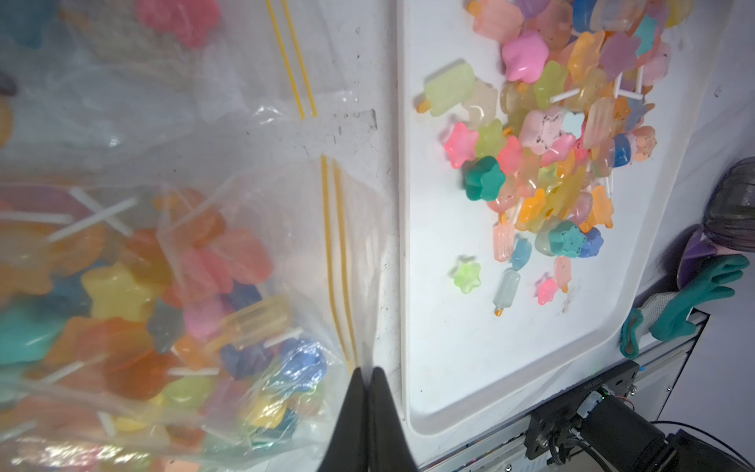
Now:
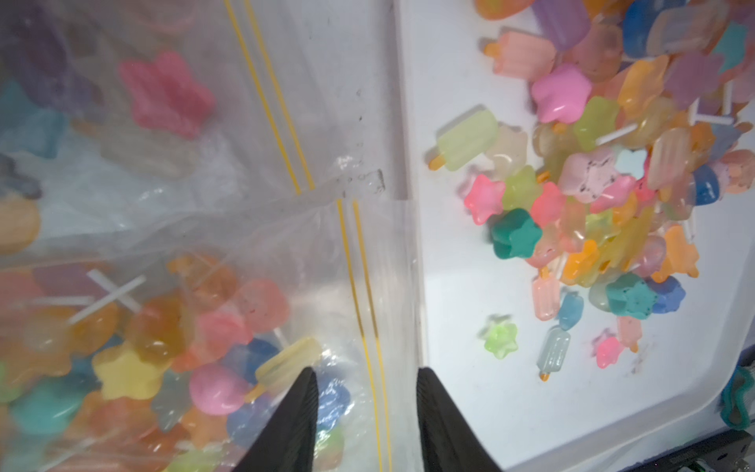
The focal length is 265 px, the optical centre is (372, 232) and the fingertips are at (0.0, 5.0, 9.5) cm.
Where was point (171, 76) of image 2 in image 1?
out of view
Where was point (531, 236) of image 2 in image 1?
[497, 180]
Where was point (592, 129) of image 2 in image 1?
[547, 89]
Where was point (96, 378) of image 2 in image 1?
[84, 298]
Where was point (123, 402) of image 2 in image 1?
[114, 324]
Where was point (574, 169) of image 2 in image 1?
[532, 123]
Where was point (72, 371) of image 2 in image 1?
[54, 291]
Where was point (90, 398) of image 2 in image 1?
[74, 323]
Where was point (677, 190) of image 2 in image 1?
[602, 151]
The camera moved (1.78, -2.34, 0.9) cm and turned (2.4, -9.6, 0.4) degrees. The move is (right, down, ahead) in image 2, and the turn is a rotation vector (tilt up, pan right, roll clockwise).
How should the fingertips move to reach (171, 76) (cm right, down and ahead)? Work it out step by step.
Same point in image 1: out of view, so can't triangulate
Depth by eye ≈ 8.2 cm
Right of the camera ≈ -6.2 cm
Down from the camera ≈ -4.5 cm
Offset = (right, down, depth) - fingertips = (-6.2, -4.5, 8.2) - (0.0, 5.0, 9.5) = (-6.2, -9.5, -1.3) cm
Between the fingers? no
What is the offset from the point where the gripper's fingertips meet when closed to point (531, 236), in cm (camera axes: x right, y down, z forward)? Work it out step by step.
Same point in image 1: (497, 180)
Lens distortion: small
Corrected for the turn = (497, 180) rotated by (-2.4, 9.6, -0.4) degrees = (555, 186)
Parallax in y = 186 - 236 = -50 px
Pixels from centre = 186 - 232 = -46 px
Depth = (focal length * move down - pixels from centre * move ahead) / parallax = (265 * (-2.34) - (-46) * 0.9) / (-50) = (-620.1 - (-41.4)) / (-50) = -578.7 / (-50) = 11.6 cm
Right of the camera = (x - centre x) * depth / focal length = (531 - 372) * 11.6 / 265 = 7.0 cm
Down from the camera = (y - centre y) * depth / focal length = (236 - 232) * 11.6 / 265 = 0.2 cm
Offset = (right, down, depth) - fingertips = (7.0, 0.2, 11.6) - (0.0, 5.0, 9.5) = (7.0, -4.8, 2.1) cm
Between the fingers? no
